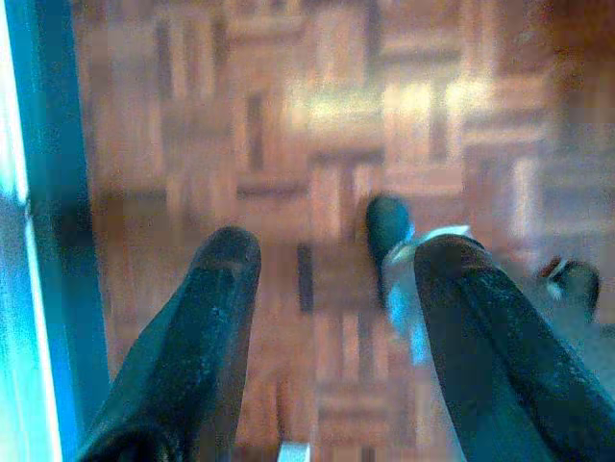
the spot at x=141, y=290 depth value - 0.67 m
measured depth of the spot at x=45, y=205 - 0.57 m
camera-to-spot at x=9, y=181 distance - 0.53 m
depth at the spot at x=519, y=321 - 0.06 m
